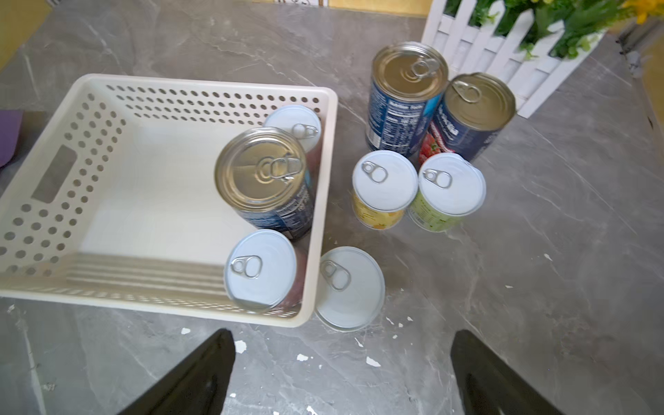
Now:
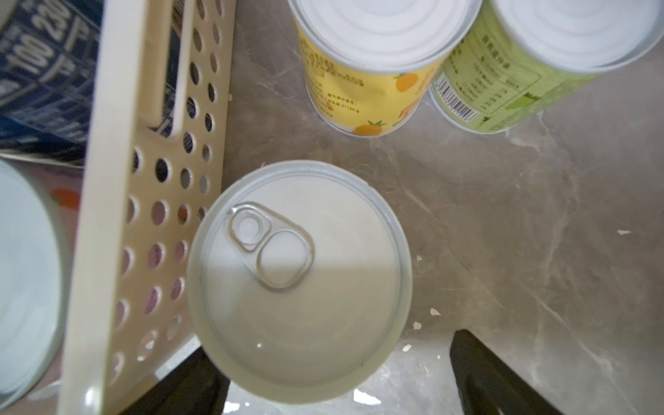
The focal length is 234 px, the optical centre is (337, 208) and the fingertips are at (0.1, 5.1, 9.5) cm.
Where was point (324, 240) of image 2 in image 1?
[354, 275]
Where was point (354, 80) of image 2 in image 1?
[373, 211]
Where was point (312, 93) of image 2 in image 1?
[355, 210]
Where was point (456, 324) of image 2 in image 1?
[421, 327]
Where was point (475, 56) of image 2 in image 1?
[419, 204]
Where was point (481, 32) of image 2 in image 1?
[419, 198]
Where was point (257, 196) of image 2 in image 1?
[333, 258]
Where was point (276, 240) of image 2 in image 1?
[338, 273]
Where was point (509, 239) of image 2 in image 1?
[448, 284]
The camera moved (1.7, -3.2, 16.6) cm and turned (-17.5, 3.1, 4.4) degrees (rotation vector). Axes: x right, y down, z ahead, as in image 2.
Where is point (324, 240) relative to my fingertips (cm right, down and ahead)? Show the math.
In image 1: (354, 275)
Lens distortion: small, but non-square pixels can throw off triangulation
Estimated depth ≈ 8.0 cm
Right of the camera = (x − centre x) × depth / focal length = (324 − 337) × 8.0 / 234 = -0.4 cm
Down from the camera = (y − centre y) × depth / focal length = (240 − 208) × 8.0 / 234 = 1.1 cm
Offset = (right, down, depth) − fingertips = (-0.4, 1.1, 8.0) − (0.1, 5.1, 9.5) = (-0.5, -4.0, -1.5) cm
If I closed now, would that point be between the fingertips? no
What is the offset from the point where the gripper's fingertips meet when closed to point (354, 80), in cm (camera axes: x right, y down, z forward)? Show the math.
In image 1: (373, 211)
Lens distortion: small, but non-square pixels can throw off triangulation
Estimated depth ≈ 9.7 cm
Right of the camera ≈ 0.7 cm
Down from the camera ≈ -5.0 cm
Offset = (right, down, depth) − fingertips = (0.7, -5.0, 9.7) − (0.1, 5.1, 9.5) = (0.6, -10.1, 0.2) cm
If I closed now, would that point be between the fingertips? no
